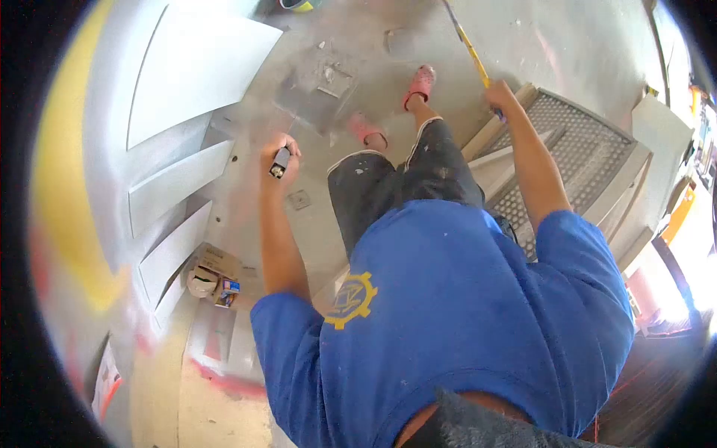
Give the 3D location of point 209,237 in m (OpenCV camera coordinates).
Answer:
(-1.314, 0.196, 1.405)

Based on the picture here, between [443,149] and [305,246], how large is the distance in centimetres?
119.5

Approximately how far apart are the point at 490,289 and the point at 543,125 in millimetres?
1186

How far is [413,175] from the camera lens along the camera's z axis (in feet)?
1.96

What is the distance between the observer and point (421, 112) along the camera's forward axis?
33.85 inches

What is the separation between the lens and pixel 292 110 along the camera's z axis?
961mm

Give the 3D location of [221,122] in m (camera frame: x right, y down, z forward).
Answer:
(-0.865, -0.488, 0.966)

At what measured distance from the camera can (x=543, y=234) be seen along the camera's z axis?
25.6 centimetres

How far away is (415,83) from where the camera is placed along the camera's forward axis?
0.95 metres

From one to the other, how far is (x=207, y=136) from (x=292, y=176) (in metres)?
1.09

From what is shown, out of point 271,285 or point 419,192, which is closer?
point 271,285

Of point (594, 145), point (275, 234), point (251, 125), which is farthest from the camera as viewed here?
point (251, 125)

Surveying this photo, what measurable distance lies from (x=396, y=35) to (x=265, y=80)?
2.203 feet

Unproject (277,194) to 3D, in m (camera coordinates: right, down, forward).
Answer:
(-0.172, -0.030, 0.357)

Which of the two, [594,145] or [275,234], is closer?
[275,234]

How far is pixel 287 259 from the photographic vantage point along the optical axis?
383 millimetres

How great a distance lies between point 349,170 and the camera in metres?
0.72

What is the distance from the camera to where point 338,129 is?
3.504ft

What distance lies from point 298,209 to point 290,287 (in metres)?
1.07

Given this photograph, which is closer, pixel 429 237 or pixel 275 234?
pixel 429 237

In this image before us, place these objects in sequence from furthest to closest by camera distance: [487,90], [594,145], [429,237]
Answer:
1. [594,145]
2. [487,90]
3. [429,237]

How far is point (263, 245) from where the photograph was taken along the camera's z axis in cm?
37.1

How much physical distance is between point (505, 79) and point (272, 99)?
4.168 feet
